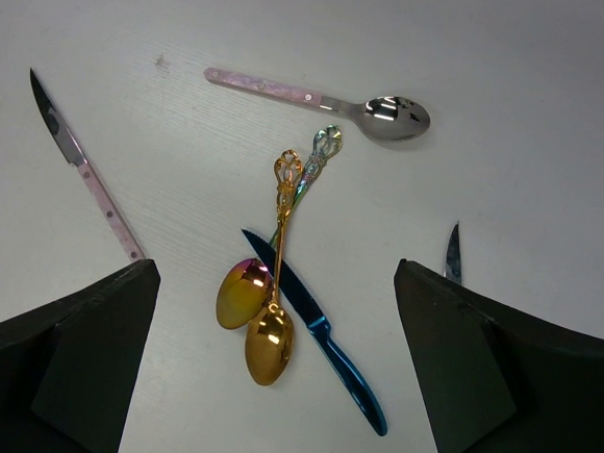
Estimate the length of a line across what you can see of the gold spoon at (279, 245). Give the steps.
True span ≈ 20.7 cm
Opposite edges: (264, 384), (290, 150)
Span in the image = √((290 - 264)² + (384 - 150)²) = 235 px
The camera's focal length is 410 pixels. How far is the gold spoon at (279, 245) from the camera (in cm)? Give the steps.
Depth = focal length · true span / span in the image = 410 · 20.7 / 235 = 36.1 cm
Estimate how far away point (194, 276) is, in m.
0.38
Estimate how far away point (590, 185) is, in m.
0.35
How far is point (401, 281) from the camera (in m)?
0.14
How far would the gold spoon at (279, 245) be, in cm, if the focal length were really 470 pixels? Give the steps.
Depth = focal length · true span / span in the image = 470 · 20.7 / 235 = 41.4 cm
